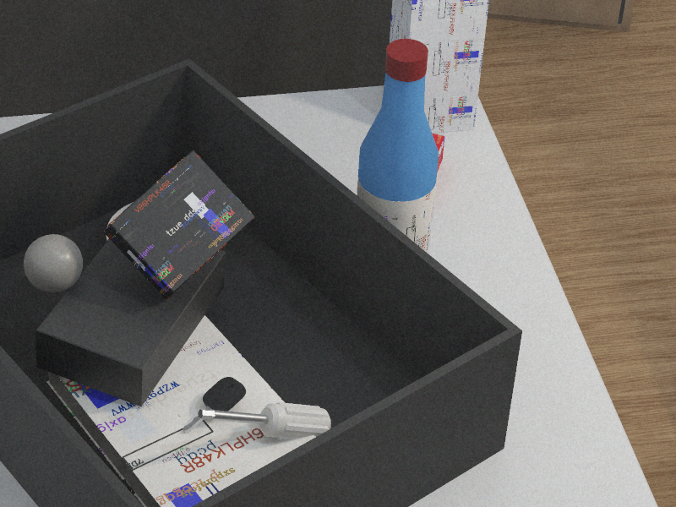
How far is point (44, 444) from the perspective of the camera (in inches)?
42.53

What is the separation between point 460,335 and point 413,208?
0.12m

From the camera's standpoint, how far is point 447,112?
1476mm

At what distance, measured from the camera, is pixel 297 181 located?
1.28m

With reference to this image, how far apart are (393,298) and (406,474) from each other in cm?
15.5

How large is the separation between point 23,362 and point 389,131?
328 millimetres

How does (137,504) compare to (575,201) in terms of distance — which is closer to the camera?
(137,504)

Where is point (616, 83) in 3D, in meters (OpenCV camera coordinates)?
(0.442, -0.270, 2.605)

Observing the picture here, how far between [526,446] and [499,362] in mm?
105

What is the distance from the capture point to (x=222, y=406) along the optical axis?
116.6 centimetres

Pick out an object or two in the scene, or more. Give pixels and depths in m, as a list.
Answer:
- ball [52,263]: 1.184 m
- screwdriver [279,420]: 1.149 m

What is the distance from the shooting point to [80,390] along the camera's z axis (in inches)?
46.94

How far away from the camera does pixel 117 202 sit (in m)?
1.38

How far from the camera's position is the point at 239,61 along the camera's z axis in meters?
1.69

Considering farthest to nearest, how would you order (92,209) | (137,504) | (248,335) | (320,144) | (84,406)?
(320,144), (92,209), (248,335), (84,406), (137,504)

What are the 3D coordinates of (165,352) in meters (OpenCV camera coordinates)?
(-0.126, 0.072, 1.193)

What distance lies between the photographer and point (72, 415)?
120.8 centimetres

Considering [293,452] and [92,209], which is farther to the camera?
[92,209]
